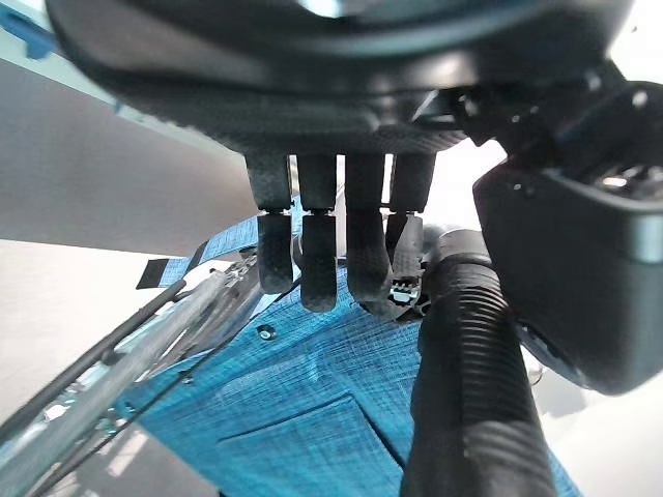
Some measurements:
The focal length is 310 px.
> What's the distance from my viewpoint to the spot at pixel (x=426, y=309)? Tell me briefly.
12.9 cm from the camera.
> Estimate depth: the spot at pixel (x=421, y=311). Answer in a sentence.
It's roughly 13.2 cm from the lens.
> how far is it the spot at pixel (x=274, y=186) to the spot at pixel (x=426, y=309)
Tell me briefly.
About 7.7 cm.
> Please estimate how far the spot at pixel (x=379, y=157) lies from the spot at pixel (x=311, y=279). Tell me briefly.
Roughly 4.8 cm.
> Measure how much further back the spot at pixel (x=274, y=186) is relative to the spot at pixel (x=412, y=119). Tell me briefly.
Approximately 4.7 cm.
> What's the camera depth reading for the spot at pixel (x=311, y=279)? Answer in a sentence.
I'd estimate 11.4 cm.
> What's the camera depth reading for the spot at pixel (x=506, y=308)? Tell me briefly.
Looks like 8.9 cm.
